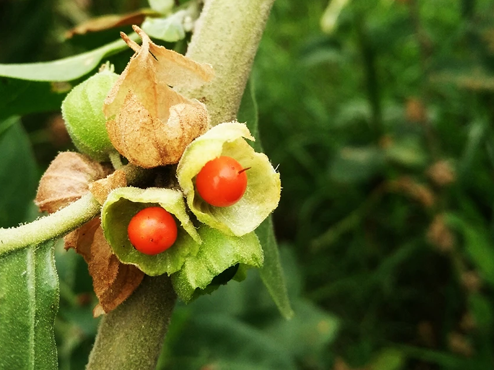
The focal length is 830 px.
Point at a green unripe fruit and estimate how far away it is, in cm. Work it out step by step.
Pixel: (90, 115)
Edge pixels: (88, 156), (92, 76)
Size in pixels = √((92 − 88)² + (156 − 76)²) = 80 px
Physical size ≈ 1.0 cm
Distance from the camera = focal length × physical size ÷ size in pixels = 830 × 1.0 ÷ 80 = 10.4 cm
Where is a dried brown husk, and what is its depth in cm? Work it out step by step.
Pixel: (155, 106)
Edge pixels: (147, 166), (163, 48)
Size in pixels = √((163 − 147)² + (166 − 48)²) = 119 px
Physical size ≈ 1.4 cm
Distance from the camera = focal length × physical size ÷ size in pixels = 830 × 1.4 ÷ 119 = 9.8 cm
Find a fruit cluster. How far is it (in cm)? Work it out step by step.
Pixel: (190, 164)
Edge pixels: (126, 37), (230, 276)
Size in pixels = √((230 − 126)² + (276 − 37)²) = 261 px
Physical size ≈ 3.1 cm
Distance from the camera = focal length × physical size ÷ size in pixels = 830 × 3.1 ÷ 261 = 9.9 cm
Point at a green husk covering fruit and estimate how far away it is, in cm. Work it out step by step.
Pixel: (255, 178)
Edge pixels: (206, 131), (254, 229)
Size in pixels = √((254 − 206)² + (229 − 131)²) = 109 px
Physical size ≈ 1.3 cm
Distance from the camera = focal length × physical size ÷ size in pixels = 830 × 1.3 ÷ 109 = 9.9 cm
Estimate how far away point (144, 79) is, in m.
0.100
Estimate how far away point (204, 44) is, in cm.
10.8
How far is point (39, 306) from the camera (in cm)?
9.9
